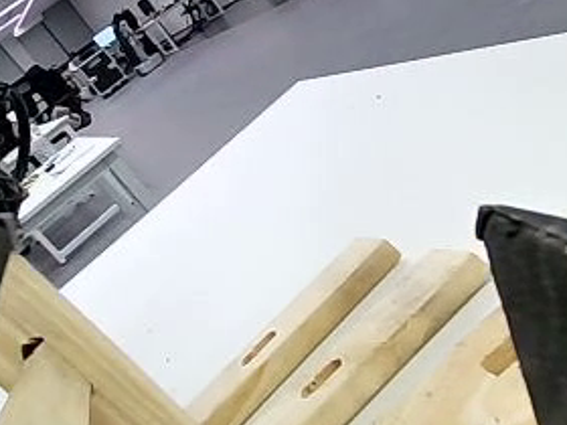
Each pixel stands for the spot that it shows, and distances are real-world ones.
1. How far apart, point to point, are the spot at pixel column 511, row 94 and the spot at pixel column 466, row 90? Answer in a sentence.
That's roughly 2.3 inches.
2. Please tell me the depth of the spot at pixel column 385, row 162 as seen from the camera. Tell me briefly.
About 21.7 inches.
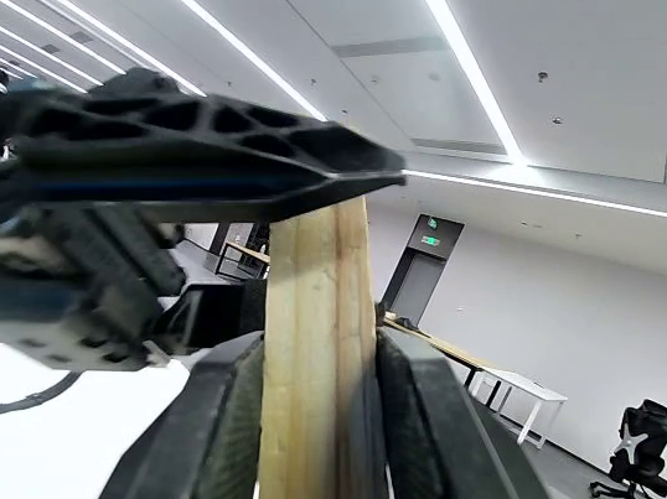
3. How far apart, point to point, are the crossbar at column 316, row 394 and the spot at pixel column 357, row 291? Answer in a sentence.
That's roughly 1.1 inches.
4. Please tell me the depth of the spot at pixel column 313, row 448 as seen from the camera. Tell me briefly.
About 3.0 inches.
